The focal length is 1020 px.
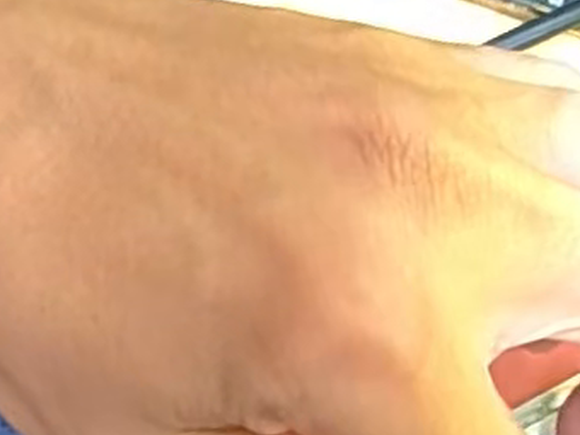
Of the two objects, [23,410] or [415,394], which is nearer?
[415,394]

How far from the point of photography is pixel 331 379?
0.12 m

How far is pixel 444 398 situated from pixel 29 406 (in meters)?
0.06

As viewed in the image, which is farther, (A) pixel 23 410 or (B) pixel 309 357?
(A) pixel 23 410

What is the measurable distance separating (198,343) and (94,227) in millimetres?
21

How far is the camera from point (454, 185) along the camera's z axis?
0.441 feet

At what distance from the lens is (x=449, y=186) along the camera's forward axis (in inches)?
5.29

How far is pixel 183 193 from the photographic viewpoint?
134 mm

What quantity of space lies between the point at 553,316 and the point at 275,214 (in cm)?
4.5

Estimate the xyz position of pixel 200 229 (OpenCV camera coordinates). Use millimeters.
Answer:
(-11, 2, 131)

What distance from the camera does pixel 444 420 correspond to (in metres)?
0.13

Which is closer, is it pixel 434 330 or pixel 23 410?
pixel 434 330

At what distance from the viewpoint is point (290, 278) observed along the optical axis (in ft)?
0.41

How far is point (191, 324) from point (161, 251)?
1.0 centimetres

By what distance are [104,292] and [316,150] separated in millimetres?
33

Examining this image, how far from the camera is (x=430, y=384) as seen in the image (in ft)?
0.41

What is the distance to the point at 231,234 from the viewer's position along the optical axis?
129 mm

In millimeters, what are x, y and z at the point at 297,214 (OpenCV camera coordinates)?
(1, 0, 128)

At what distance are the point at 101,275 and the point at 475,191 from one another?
0.165 feet

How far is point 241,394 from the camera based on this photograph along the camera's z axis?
5.06 inches

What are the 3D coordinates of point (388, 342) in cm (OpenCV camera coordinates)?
(1.2, 1.5, 12.2)
